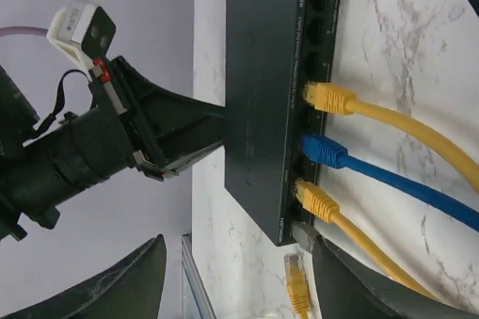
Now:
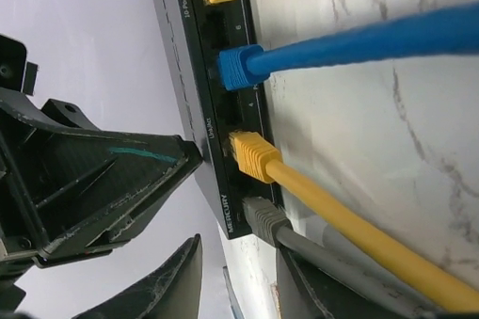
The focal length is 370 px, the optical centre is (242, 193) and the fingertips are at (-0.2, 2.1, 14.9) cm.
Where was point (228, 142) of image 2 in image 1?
[293, 185]
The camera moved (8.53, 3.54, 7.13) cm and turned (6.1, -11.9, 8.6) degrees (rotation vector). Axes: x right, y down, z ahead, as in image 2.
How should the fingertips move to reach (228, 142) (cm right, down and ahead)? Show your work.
Match in image 1: (293, 185)
Lens distortion: small
Without the rotation = (293, 185) rotated by (-6.1, 11.9, -8.6) degrees = (376, 211)
Disparity in x = 376 - 228 = 148 px
Pixels from centre = 376 - 242 = 134 px
Depth = (focal length · move right - pixels from centre · move ahead) / disparity = (370 · 8.53 - 134 · 7.13) / 148 = (3156.1 - 955.42) / 148 = 2200.68 / 148 = 14.9 cm
Right of the camera = (x - centre x) · depth / focal length = (228 - 242) · 14.9 / 370 = -0.6 cm
Down from the camera = (y - centre y) · depth / focal length = (142 - 193) · 14.9 / 370 = -2.1 cm
From the fingertips = (right, down, depth) - fingertips = (-0.6, -2.1, 14.9) - (-0.2, 2.1, 14.9) = (-0.4, -4.2, 0.0) cm
Would the fingertips close on that exact spot? no
